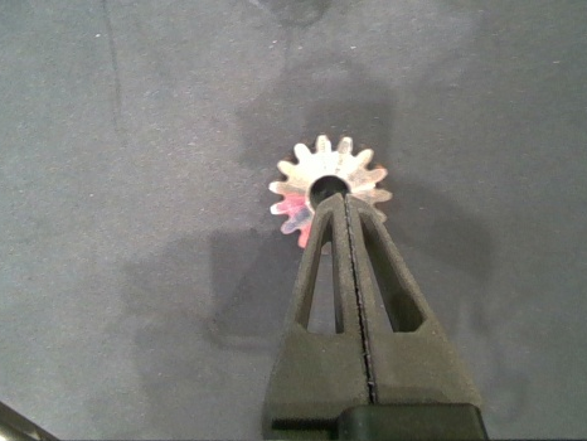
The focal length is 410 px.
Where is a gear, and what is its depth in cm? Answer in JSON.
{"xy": [330, 171], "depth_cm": 15.7}
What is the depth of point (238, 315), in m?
0.186
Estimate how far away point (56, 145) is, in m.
0.169
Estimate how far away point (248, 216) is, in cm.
17.3
